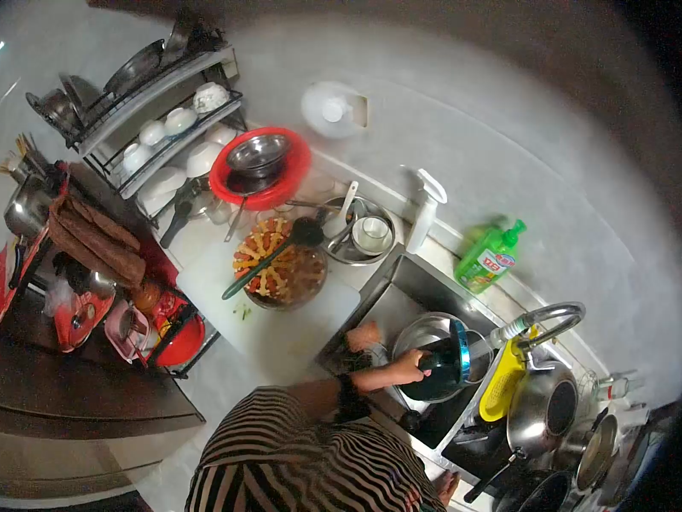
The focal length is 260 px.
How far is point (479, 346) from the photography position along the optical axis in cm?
50.2

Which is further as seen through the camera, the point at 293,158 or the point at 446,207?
the point at 293,158

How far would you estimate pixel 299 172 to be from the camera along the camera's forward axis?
0.768m

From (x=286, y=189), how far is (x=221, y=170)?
221mm

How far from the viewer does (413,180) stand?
651 millimetres

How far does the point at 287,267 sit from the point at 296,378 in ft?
0.896

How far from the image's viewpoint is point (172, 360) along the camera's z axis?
3.545 feet

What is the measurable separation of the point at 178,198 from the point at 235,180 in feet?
0.845

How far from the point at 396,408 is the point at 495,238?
0.572 meters

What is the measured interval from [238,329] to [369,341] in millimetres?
384

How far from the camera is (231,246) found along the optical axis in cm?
73.4

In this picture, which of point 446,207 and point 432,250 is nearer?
point 446,207

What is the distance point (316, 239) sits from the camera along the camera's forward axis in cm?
63.2

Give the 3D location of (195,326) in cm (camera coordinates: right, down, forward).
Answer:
(-74.5, 37.0, 116.6)

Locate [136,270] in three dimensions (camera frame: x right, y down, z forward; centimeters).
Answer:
(-59.1, 4.4, 59.2)

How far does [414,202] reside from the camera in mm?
715

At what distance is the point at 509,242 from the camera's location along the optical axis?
0.484 m

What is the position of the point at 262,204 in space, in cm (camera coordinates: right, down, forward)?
(-23.2, -15.4, 74.8)

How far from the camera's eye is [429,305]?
2.612 feet

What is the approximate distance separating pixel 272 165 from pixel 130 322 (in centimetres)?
94.5
